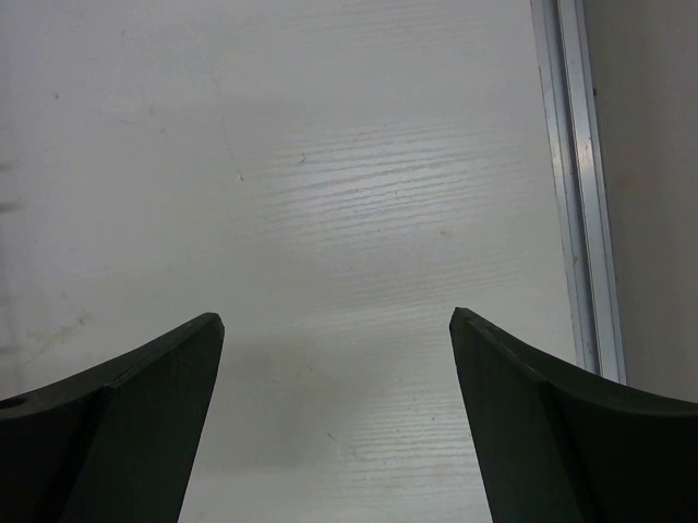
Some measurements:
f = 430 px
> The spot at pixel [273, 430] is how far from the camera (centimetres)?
24.9 cm
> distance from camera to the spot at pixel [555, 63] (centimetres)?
25.7 cm
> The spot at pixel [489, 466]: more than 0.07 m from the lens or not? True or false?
true
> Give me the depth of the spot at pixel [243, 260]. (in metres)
0.250 m
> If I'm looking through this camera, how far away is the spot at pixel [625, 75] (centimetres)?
25.2 cm
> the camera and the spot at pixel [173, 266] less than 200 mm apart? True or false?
false
